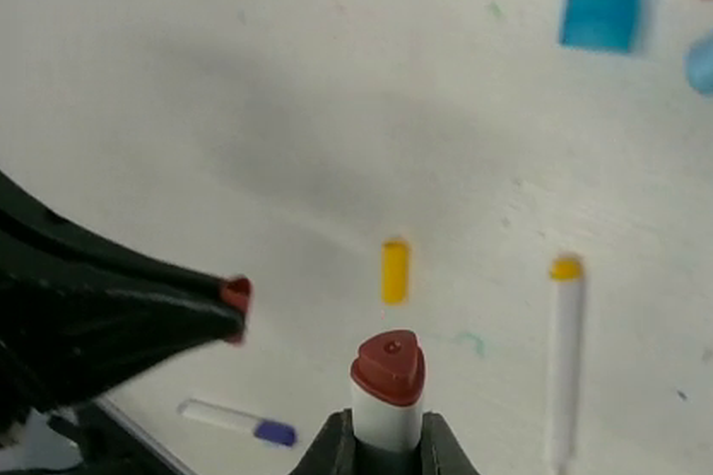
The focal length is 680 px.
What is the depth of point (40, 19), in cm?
51.5
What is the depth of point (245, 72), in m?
0.379
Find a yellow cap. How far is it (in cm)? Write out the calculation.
Pixel: (394, 252)
Endpoints: (395, 238), (395, 303)
Size in pixels = 303 − 238 = 65 px
Physical size ≈ 3.3 cm
Depth = focal length × physical size ÷ size in pixels = 680 × 3.3 ÷ 65 = 34.5 cm
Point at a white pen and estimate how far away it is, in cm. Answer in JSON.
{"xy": [570, 282], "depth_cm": 27.7}
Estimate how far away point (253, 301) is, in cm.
42.9
